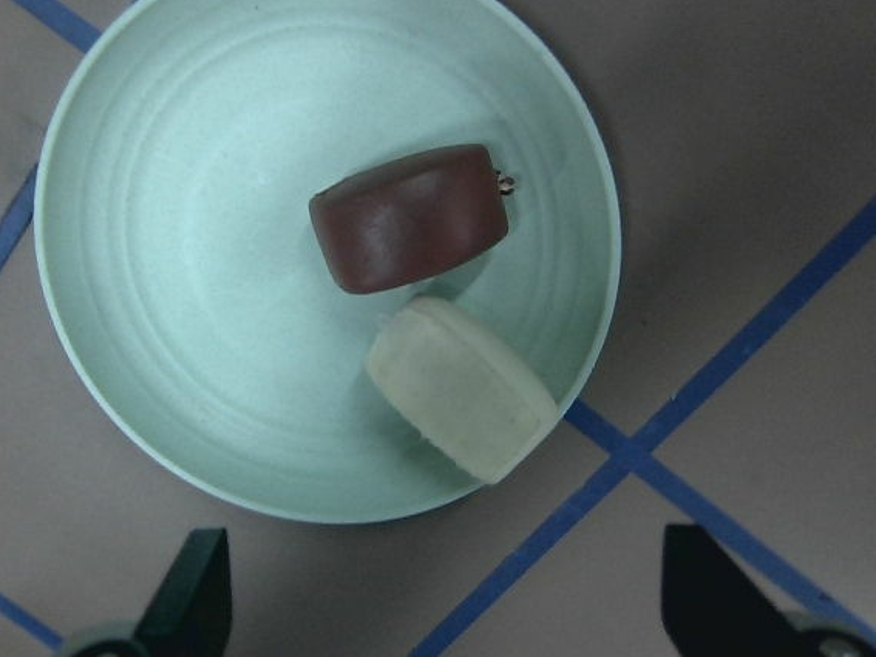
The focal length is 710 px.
the dark reddish-brown rounded bun est. width - 0.039 meters
straight-line distance the dark reddish-brown rounded bun at (x=410, y=218) to the pale green round plate at (x=164, y=303) - 0.108 meters
camera proximity the pale green round plate vs the dark reddish-brown rounded bun - The dark reddish-brown rounded bun
the dark reddish-brown rounded bun length estimate - 0.067 meters
